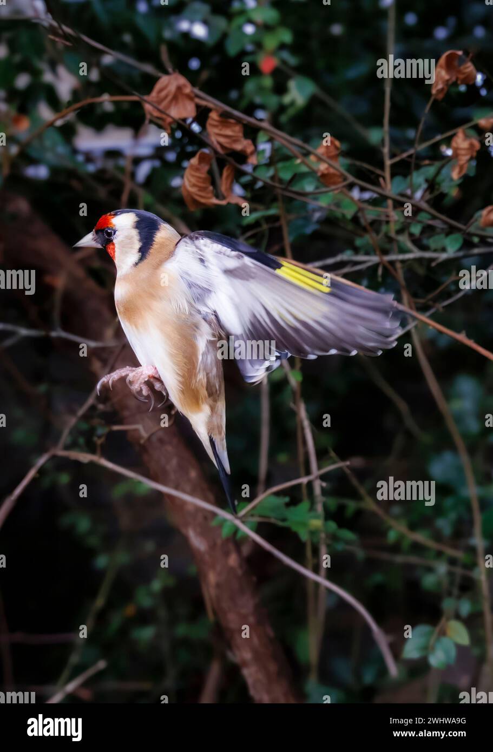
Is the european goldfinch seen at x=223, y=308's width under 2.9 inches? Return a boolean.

False

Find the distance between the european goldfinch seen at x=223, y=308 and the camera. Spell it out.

Sixteen inches

